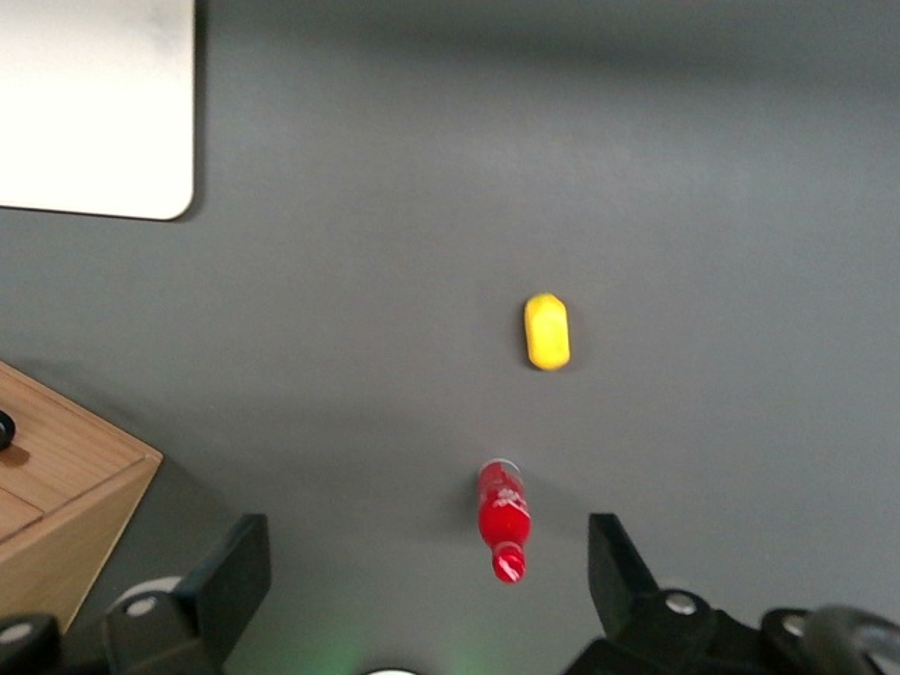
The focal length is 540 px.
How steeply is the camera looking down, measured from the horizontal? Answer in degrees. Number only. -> 81
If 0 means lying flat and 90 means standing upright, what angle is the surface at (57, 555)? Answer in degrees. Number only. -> 89
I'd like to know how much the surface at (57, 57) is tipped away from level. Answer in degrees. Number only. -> 0
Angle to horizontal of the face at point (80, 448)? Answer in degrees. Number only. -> 90
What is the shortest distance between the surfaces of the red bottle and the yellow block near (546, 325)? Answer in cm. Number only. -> 12
